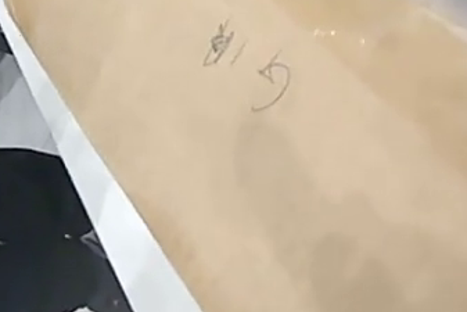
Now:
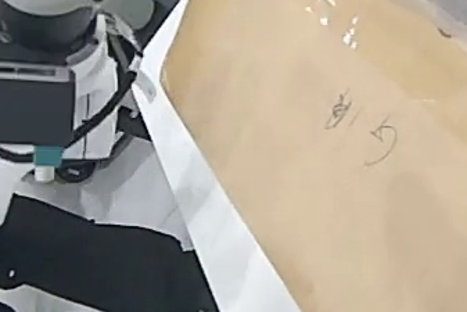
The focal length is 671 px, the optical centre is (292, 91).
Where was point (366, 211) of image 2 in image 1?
[254, 165]
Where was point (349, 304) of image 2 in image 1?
[239, 272]
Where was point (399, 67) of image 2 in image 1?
out of view
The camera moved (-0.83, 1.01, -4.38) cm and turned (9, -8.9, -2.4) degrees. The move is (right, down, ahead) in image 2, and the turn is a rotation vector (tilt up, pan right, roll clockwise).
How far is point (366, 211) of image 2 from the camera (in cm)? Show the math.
Same point in image 1: (254, 165)
Lens distortion: small
Without the rotation = (254, 165) rotated by (-9, 8.9, 2.4) degrees = (354, 276)
Disparity in y = 276 - 211 = 65 px
Pixels from centre = 276 - 91 = 185 px
Depth = (focal length * move down - pixels from centre * move ahead) / disparity = (671 * 1.01 - 185 * (-4.38)) / 65 = (677.71 - (-810.3)) / 65 = 1488.01 / 65 = 22.9 cm
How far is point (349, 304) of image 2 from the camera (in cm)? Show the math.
Same point in image 1: (239, 272)
Lens distortion: small
Without the rotation = (239, 272) rotated by (-9, 8.9, 2.4) degrees = (333, 391)
Disparity in y = 391 - 304 = 87 px
Pixels from centre = 391 - 91 = 300 px
Depth = (focal length * move down - pixels from centre * move ahead) / disparity = (671 * 1.01 - 300 * (-4.38)) / 87 = (677.71 - (-1314)) / 87 = 1991.71 / 87 = 22.9 cm
